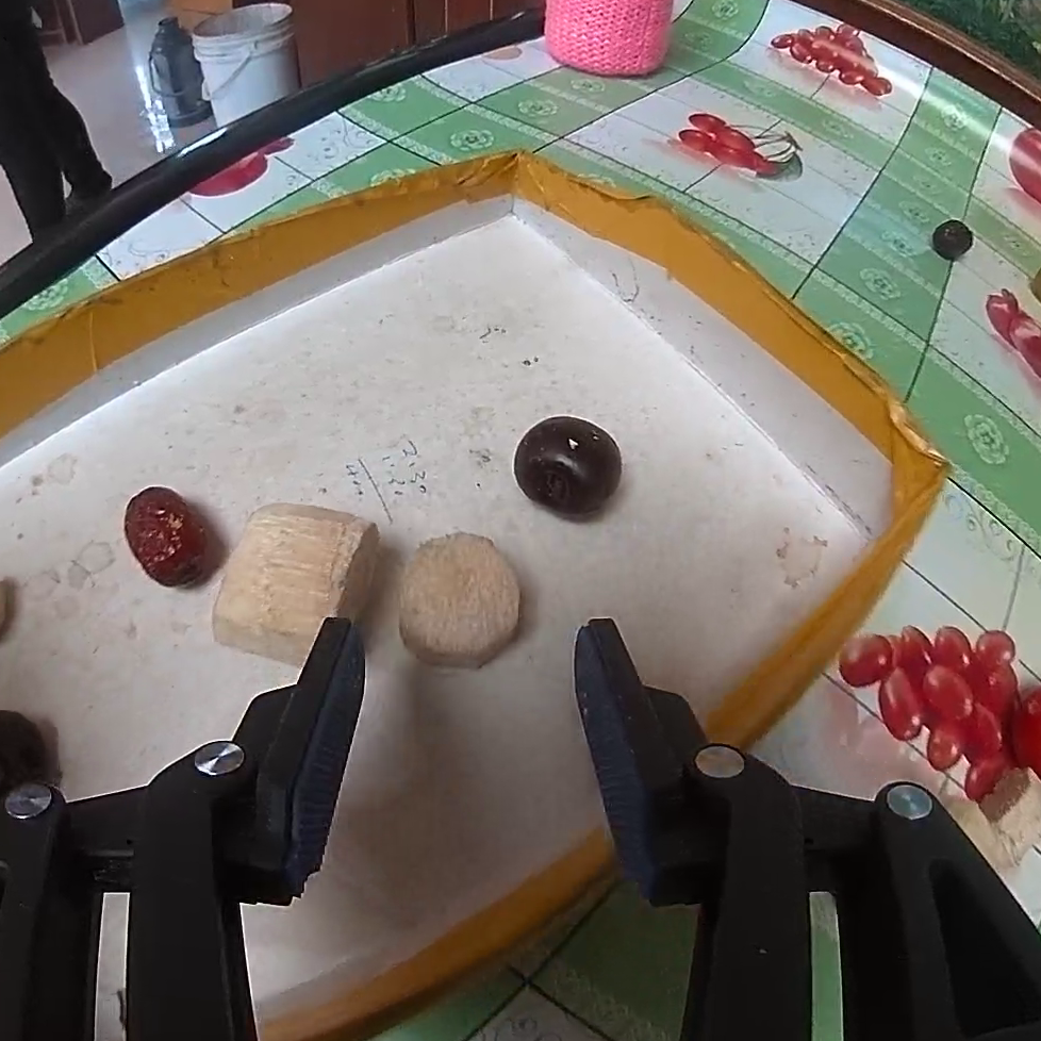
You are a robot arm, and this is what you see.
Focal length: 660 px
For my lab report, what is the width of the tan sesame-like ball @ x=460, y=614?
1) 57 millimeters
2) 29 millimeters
2
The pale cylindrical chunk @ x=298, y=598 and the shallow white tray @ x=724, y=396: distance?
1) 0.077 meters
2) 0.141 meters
2
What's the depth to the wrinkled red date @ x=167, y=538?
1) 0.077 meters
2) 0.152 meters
2
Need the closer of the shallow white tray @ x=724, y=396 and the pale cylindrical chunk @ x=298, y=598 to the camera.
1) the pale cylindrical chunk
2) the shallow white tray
1
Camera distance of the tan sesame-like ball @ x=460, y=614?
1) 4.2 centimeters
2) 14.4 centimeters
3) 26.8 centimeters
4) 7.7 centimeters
2
